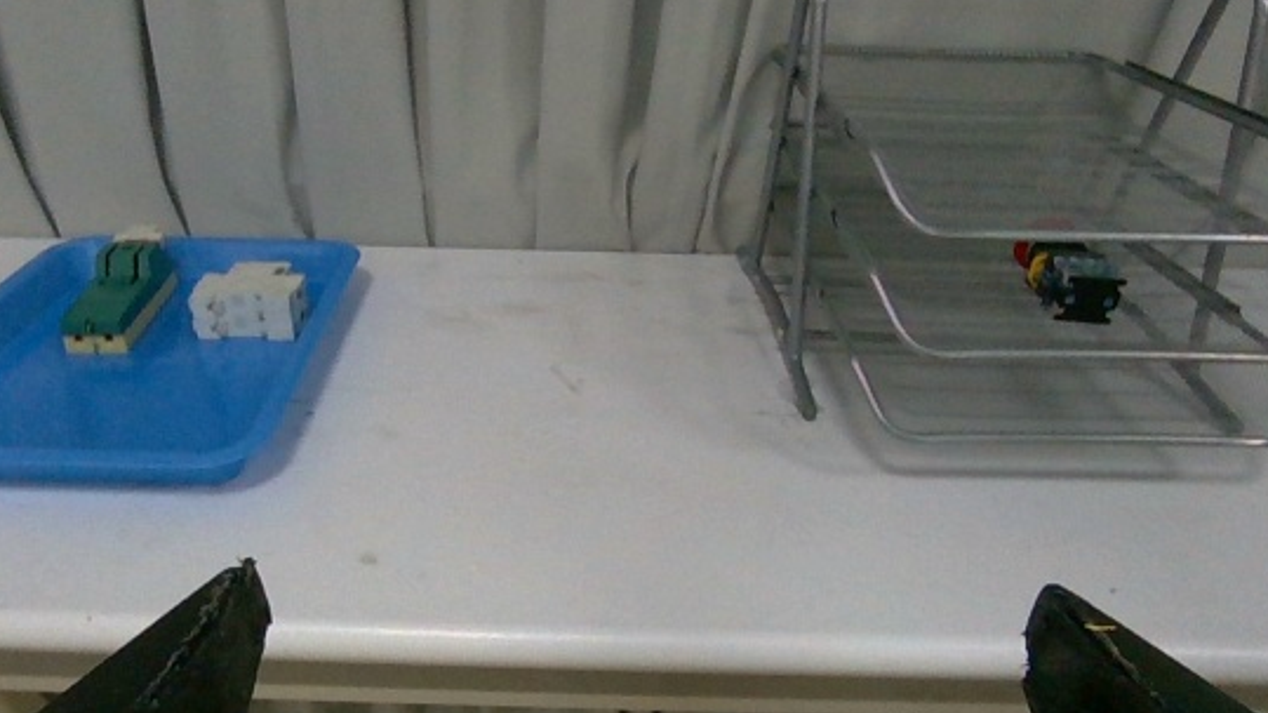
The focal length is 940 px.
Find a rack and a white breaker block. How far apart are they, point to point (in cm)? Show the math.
Rack: at (1090, 163), depth ≈ 66.8 cm
White breaker block: at (252, 300), depth ≈ 67.8 cm
Offset across the image ≈ 61.0 cm
Depth offset = 67.8 - 66.8 = 1.0 cm
Distance = sqrt(offset across the image^2 + depth offset^2) = sqrt(61.0^2 + 1.0^2) = 61.0 cm
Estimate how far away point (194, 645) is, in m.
0.084
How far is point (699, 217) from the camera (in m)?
0.818
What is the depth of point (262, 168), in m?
0.799
